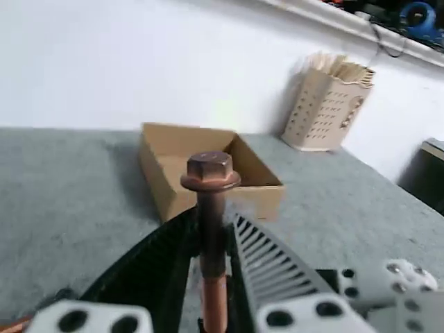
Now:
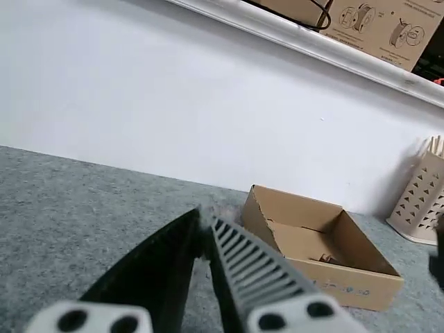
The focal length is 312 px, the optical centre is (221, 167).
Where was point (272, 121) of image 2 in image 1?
[155, 50]
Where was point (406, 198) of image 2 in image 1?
[296, 114]
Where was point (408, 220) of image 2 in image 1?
[297, 133]
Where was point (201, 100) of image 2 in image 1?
[65, 32]
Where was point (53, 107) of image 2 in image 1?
out of view
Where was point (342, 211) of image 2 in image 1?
[235, 136]
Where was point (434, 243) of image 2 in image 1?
[320, 149]
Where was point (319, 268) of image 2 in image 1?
hidden
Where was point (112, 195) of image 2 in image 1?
out of view
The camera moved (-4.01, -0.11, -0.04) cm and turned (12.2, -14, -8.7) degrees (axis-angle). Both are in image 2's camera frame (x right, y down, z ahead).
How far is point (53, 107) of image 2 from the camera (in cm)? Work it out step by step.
Match in image 1: out of view, so can't triangulate
Estimated depth ~ 41.0 cm
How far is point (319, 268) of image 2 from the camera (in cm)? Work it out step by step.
Match in image 1: hidden, so can't triangulate
Estimated depth ~ 31.5 cm
